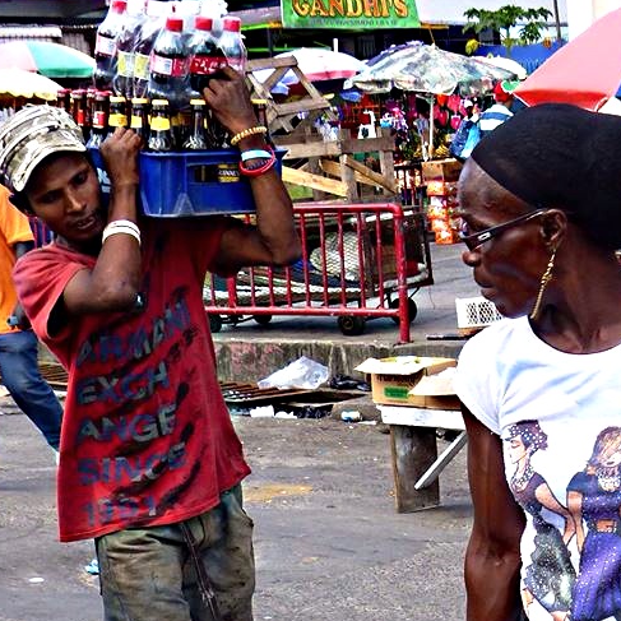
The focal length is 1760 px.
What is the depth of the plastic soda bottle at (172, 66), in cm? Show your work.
Edges: (174, 14), (174, 105)
Real size ≈ 19.8 cm
Size in the image = 105 - 14 = 91 px
Distance from the camera = focal length · real size / size in the image = 1760 · 19.8 / 91 = 382.9 cm
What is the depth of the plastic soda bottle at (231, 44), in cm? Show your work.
Edges: (228, 14), (240, 73)
Real size ≈ 13.3 cm
Size in the image = √((240 - 228)² + (73 - 14)²) = 60 px
Distance from the camera = focal length · real size / size in the image = 1760 · 13.3 / 60 = 390.1 cm
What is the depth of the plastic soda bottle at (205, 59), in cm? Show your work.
Edges: (200, 14), (198, 93)
Real size ≈ 17.4 cm
Size in the image = √((200 - 198)² + (93 - 14)²) = 79 px
Distance from the camera = focal length · real size / size in the image = 1760 · 17.4 / 79 = 387.6 cm
